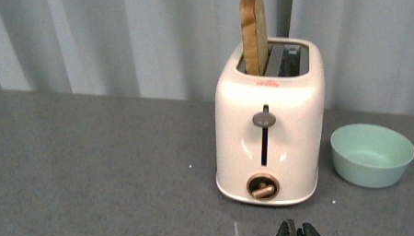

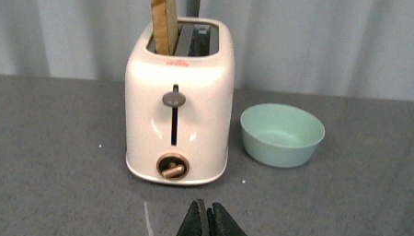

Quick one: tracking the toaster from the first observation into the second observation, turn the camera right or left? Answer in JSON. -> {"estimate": "left"}
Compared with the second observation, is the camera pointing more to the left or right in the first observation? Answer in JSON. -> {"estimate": "left"}
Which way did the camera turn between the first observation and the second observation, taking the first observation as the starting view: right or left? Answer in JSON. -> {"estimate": "right"}
